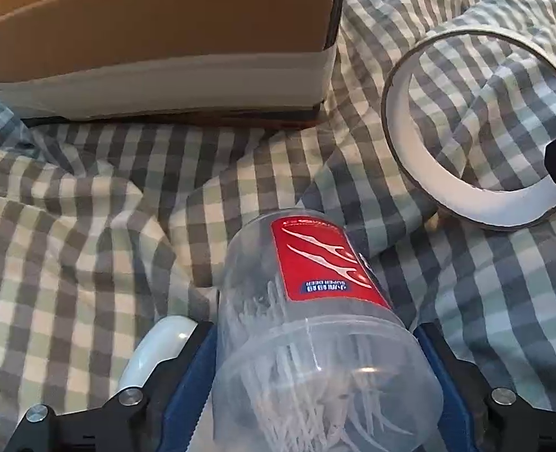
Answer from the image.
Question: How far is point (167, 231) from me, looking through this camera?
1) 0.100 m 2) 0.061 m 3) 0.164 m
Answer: 3

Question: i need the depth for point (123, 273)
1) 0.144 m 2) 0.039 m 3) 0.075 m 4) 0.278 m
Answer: 1

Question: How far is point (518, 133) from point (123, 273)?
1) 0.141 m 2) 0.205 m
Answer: 2

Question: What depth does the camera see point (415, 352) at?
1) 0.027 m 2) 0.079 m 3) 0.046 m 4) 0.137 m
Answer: 2

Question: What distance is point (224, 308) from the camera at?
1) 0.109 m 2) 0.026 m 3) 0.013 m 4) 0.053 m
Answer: 1

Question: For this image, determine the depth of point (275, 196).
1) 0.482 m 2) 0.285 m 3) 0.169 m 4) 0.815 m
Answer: 3

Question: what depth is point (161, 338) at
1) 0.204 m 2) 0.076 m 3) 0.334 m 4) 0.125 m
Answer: 4

